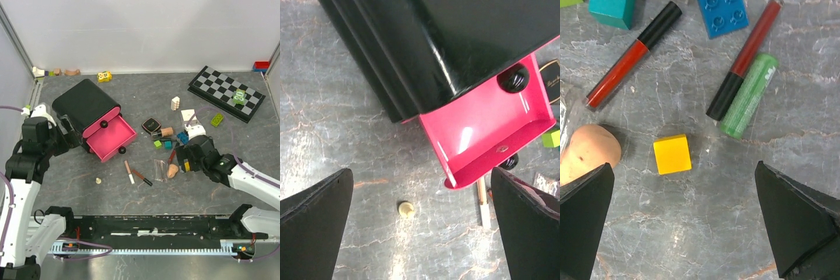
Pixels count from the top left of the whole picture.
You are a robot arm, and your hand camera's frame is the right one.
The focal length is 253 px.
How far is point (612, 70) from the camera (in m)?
0.193
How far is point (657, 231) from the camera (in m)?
0.221
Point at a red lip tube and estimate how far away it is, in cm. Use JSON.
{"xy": [633, 55], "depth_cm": 19.1}
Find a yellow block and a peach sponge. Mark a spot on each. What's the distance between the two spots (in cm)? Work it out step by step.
Yellow block: pixel (672, 154), depth ≈ 18.8 cm
Peach sponge: pixel (587, 153), depth ≈ 17.4 cm
Offset across the image ≈ 5.8 cm
Depth offset = 18.8 - 17.4 = 1.4 cm
Distance = √(offset across the image² + depth offset²) = √(5.8² + 1.4²) = 6.0 cm
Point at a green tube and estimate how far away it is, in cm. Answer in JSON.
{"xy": [749, 96], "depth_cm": 19.1}
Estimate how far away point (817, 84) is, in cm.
21.0
